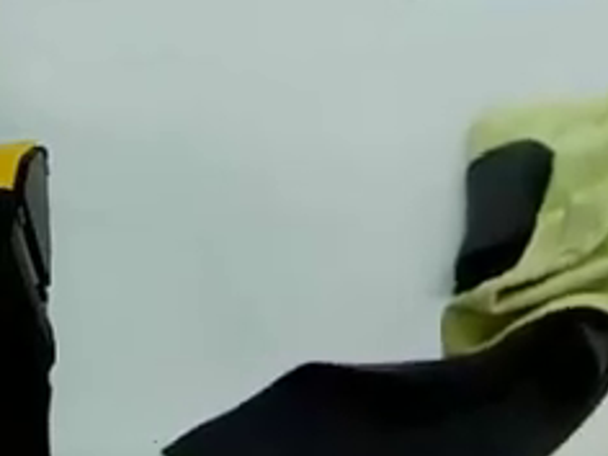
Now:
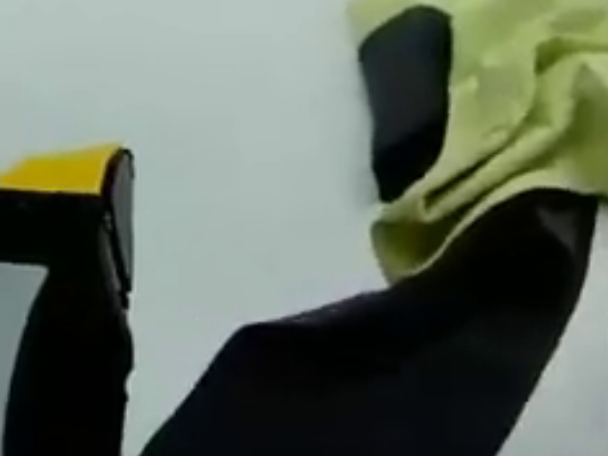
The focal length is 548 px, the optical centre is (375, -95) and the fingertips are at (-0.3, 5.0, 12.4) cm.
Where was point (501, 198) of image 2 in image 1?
[558, 307]
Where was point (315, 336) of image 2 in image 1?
[366, 380]
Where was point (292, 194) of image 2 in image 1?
[380, 270]
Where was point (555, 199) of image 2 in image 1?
[601, 320]
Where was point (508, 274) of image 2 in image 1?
[545, 370]
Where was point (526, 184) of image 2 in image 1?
[582, 301]
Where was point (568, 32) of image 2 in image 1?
out of view
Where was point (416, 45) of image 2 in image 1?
[519, 172]
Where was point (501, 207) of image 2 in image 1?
[556, 314]
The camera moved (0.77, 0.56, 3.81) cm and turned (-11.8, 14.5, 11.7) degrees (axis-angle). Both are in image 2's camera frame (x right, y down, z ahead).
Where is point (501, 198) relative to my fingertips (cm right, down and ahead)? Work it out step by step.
In image 1: (558, 307)
Lens distortion: too large to triangulate
Depth ≈ 15.5 cm
Right of the camera ≈ 4.1 cm
Down from the camera ≈ 9.4 cm
Offset = (right, down, depth) − fingertips = (4.1, 9.4, 15.5) − (-0.3, 5.0, 12.4) = (4.4, 4.4, 3.1) cm
Between the fingers? no
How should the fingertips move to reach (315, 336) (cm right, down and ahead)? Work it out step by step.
In image 1: (366, 380)
Lens distortion: too large to triangulate
Depth ≈ 13.1 cm
Right of the camera ≈ -1.9 cm
Down from the camera ≈ 13.4 cm
Offset = (right, down, depth) − fingertips = (-1.9, 13.4, 13.1) − (-0.3, 5.0, 12.4) = (-1.6, 8.4, 0.7) cm
Between the fingers? no
